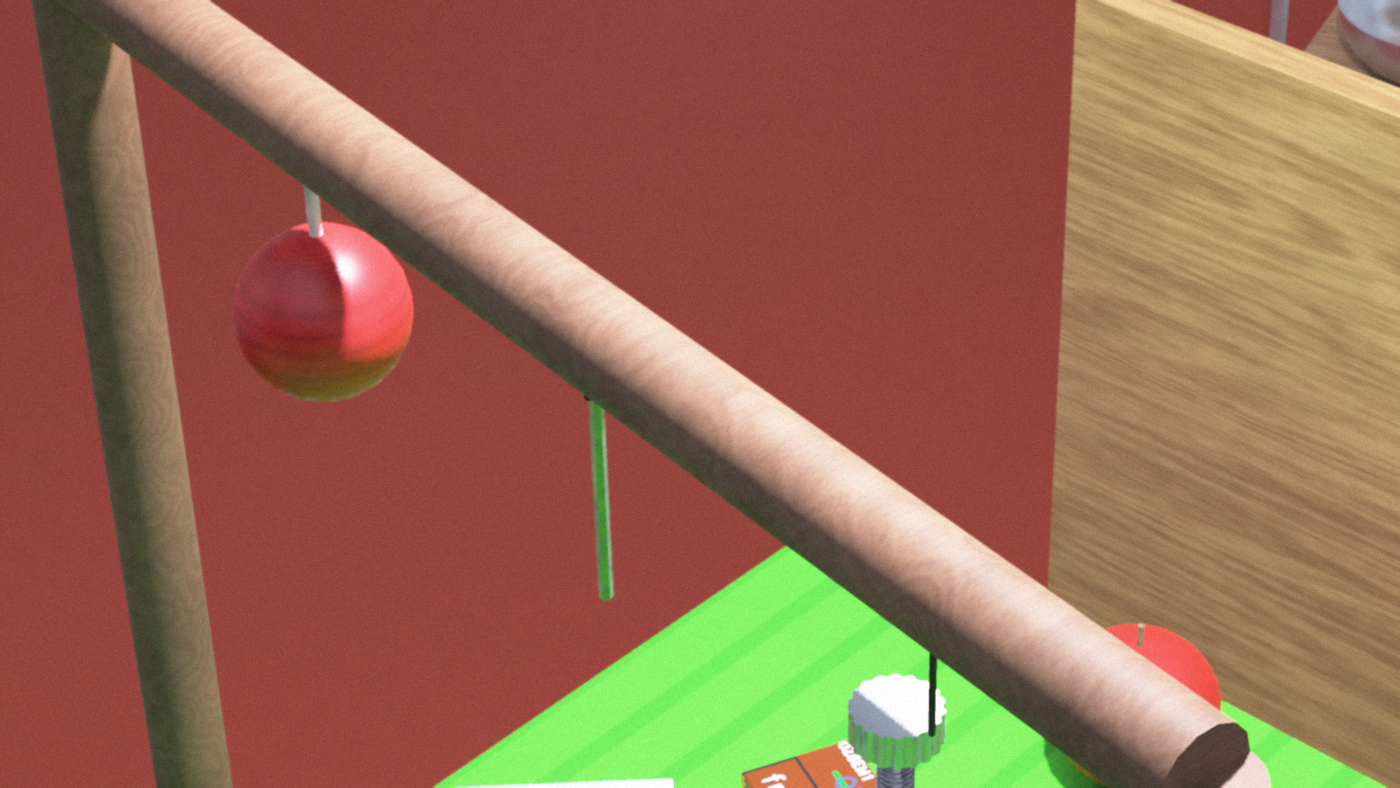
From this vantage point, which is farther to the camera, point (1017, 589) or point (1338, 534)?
point (1338, 534)

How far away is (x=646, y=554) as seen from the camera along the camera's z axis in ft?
8.548

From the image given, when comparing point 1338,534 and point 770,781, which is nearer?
point 770,781

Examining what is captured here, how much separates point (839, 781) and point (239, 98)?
1.656ft

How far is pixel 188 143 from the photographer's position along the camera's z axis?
3.159 metres

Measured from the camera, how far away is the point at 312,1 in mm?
3394

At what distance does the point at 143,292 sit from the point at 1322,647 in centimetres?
73.4

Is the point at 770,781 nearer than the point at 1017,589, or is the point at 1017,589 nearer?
the point at 1017,589

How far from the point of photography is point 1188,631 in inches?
59.32

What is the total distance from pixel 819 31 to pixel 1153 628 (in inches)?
84.53

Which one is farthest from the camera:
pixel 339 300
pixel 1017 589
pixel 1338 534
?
pixel 1338 534

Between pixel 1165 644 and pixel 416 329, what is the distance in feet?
5.690

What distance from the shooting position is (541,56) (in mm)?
3285

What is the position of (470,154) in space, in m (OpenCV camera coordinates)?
(-0.221, -0.231, 3.129)

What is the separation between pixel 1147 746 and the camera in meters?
0.553

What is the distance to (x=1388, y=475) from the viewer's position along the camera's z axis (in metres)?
1.376

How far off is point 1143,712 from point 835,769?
24.96 inches

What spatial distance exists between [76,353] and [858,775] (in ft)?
5.892

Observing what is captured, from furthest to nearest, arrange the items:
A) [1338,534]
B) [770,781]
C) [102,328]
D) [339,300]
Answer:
[1338,534], [770,781], [102,328], [339,300]

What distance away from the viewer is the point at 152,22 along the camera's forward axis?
77.4cm

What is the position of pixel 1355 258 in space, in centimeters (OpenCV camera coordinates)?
(27.0, -5.6, 133.5)

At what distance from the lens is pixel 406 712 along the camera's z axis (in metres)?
2.452

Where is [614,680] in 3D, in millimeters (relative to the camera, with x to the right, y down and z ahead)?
(-34, 114, 1286)
